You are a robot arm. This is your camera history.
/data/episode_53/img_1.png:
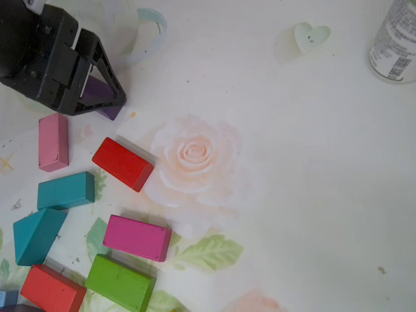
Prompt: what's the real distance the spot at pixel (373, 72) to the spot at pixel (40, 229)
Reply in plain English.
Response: Measured point to point, the spot at pixel (373, 72) and the spot at pixel (40, 229) are 0.337 m apart.

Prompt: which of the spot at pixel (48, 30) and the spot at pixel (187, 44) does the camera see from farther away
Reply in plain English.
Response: Seen from the camera, of the spot at pixel (48, 30) and the spot at pixel (187, 44) the further one is the spot at pixel (187, 44).

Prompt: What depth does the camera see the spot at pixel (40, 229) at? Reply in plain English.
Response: Seen from the camera, the spot at pixel (40, 229) lies at a depth of 0.225 m.

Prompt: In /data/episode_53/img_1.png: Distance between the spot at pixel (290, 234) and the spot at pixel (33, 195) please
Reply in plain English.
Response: The spot at pixel (290, 234) and the spot at pixel (33, 195) sit about 0.275 m from each other.

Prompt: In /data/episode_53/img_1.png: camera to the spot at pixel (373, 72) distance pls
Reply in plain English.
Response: The spot at pixel (373, 72) appears at a camera distance of 0.244 m.

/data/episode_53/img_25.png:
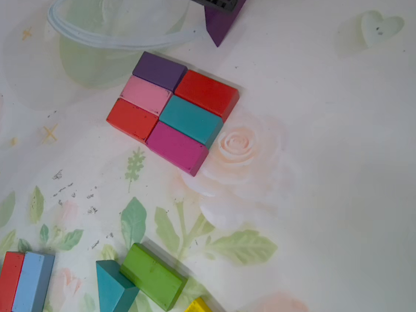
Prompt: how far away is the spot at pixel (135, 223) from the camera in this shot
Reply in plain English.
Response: The camera sees the spot at pixel (135, 223) at a depth of 0.247 m.

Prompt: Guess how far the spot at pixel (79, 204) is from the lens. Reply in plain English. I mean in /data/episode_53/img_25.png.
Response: The z-distance from the camera to the spot at pixel (79, 204) is 0.270 m.

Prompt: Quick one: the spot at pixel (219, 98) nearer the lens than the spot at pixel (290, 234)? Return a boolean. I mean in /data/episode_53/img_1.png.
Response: false

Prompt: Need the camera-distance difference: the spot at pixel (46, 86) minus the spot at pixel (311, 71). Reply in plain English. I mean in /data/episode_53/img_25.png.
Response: The spot at pixel (46, 86) is farther from the camera than the spot at pixel (311, 71) by 0.089 m.

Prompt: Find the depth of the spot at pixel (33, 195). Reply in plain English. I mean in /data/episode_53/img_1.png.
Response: The distance between the lens and the spot at pixel (33, 195) is 0.267 m.

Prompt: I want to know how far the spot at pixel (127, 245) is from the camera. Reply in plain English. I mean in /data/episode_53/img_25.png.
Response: Relative to the camera, the spot at pixel (127, 245) sits at a depth of 0.241 m.

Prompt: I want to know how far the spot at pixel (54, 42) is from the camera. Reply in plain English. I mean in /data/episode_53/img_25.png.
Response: Relative to the camera, the spot at pixel (54, 42) sits at a depth of 0.368 m.

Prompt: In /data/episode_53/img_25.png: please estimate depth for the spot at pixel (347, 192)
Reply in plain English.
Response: The z-distance from the camera to the spot at pixel (347, 192) is 0.212 m.

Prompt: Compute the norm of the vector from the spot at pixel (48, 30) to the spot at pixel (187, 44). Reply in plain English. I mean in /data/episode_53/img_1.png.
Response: In the real scene, the spot at pixel (48, 30) and the spot at pixel (187, 44) are separated by 0.143 m, point to point.

